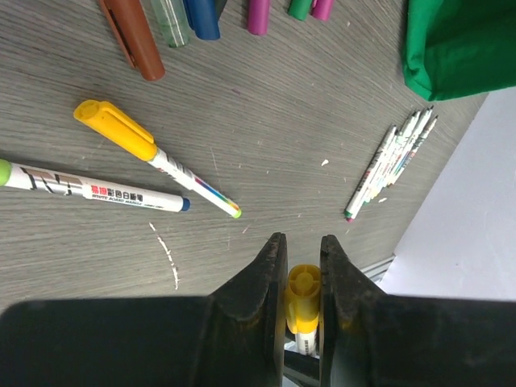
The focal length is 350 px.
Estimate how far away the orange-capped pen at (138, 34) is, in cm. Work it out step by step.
Real size ~ 1.5 cm
Edges: (119, 44), (149, 29)
Size in the image = sqrt((149 - 119)**2 + (44 - 29)**2) = 34 px
Distance from the camera = focal length * real size / size in the image = 350 * 1.5 / 34 = 15.4 cm
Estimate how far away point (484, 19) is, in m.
0.334
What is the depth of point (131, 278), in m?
0.233
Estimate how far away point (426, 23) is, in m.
0.325
